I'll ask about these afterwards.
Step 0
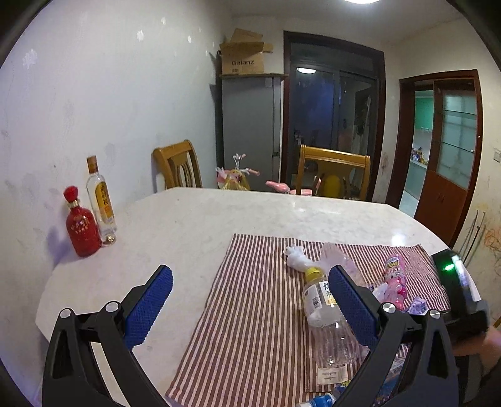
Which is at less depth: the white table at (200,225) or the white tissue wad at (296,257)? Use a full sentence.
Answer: The nearer to the camera, of the white table at (200,225) and the white tissue wad at (296,257), is the white tissue wad.
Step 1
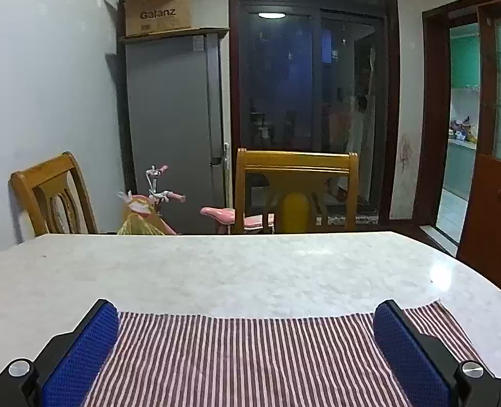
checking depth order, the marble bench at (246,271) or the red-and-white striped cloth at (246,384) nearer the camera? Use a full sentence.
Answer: Of the red-and-white striped cloth at (246,384) and the marble bench at (246,271), the one nearer the lens is the red-and-white striped cloth.
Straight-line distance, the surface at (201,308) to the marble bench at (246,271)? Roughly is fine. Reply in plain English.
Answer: Straight-line distance, the surface at (201,308) to the marble bench at (246,271): 16 centimetres.
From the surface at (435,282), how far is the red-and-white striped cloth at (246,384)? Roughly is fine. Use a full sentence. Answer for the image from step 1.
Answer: The vector from the surface at (435,282) to the red-and-white striped cloth at (246,384) has a length of 47 centimetres.
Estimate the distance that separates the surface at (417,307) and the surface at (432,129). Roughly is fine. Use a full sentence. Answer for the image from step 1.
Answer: The actual distance between the surface at (417,307) and the surface at (432,129) is close to 265 centimetres.
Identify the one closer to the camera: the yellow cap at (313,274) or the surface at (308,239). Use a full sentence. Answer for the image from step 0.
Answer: Weighing the yellow cap at (313,274) against the surface at (308,239) for camera distance, the nearer is the yellow cap at (313,274).
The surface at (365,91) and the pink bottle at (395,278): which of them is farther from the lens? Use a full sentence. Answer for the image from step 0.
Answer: Of the surface at (365,91) and the pink bottle at (395,278), the one with the larger depth is the surface at (365,91).
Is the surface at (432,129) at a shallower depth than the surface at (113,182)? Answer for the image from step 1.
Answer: nope
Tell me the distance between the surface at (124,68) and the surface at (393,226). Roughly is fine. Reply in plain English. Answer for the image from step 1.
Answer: Straight-line distance, the surface at (124,68) to the surface at (393,226): 268 centimetres.
